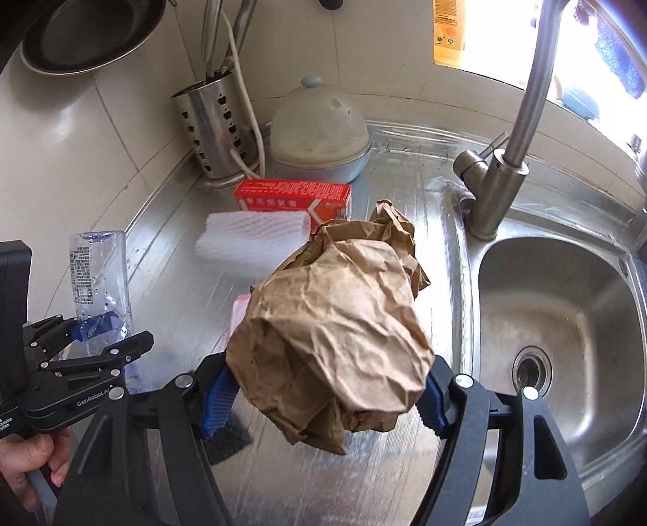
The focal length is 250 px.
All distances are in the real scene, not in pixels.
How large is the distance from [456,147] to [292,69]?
11.27 inches

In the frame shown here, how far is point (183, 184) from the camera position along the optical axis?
360 millimetres

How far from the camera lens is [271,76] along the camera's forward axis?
31.2cm

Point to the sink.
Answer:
(560, 308)

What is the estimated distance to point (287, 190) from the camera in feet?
0.90

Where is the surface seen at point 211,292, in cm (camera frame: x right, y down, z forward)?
(-12.2, 3.2, 25.5)

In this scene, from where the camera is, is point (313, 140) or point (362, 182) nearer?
point (313, 140)

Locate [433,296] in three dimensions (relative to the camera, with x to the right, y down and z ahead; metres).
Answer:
(0.108, 0.033, 0.228)

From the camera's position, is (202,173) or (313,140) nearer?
(313,140)

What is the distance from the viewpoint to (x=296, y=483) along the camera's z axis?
142 mm

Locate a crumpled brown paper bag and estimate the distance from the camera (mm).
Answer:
(336,320), 61 mm

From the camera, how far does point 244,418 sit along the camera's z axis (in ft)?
0.58

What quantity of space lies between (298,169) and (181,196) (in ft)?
0.72

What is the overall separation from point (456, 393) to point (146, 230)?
397 mm

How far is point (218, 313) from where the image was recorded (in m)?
0.24

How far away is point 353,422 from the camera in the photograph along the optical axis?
62 mm

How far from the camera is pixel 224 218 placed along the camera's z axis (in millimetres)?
282

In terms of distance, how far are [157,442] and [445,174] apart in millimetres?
501

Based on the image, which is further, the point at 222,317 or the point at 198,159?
the point at 198,159
